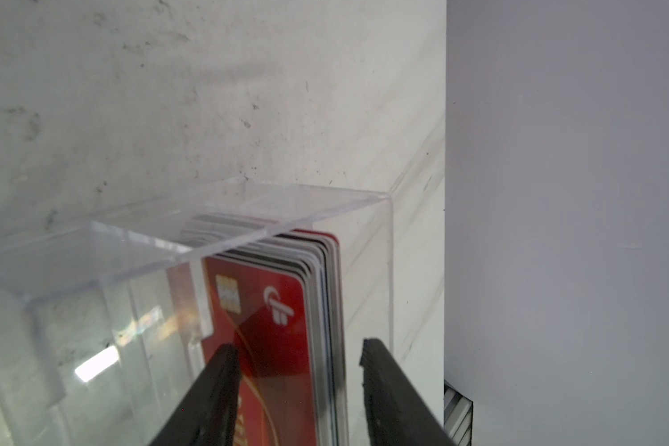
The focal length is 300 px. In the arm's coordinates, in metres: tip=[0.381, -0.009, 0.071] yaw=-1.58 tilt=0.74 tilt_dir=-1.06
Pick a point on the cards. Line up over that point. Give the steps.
Cards: pixel (273, 319)
Spot straight below the gripper: (299, 359)
Gap right in the image ≈ -0.007 m
Gap up in the image ≈ 0.013 m
Image right, in the arm's axes = (cos(yaw), sin(yaw)) = (cos(-1.58), sin(-1.58)) = (-0.009, -1.000)
Image up, in the arm's axes = (-sin(yaw), cos(yaw)) = (1.000, -0.009)
Move = gap right × image right + gap up × image up = -0.007 × (-0.009, -1.000) + 0.013 × (1.000, -0.009) = (0.013, 0.007) m
New position = tip + move = (0.381, -0.009) + (0.013, 0.007) = (0.394, -0.002) m
Length of the move = √(0.013² + 0.007²) = 0.015 m
Lined up to begin with (within 0.02 m)? 0.015 < 0.02, so yes
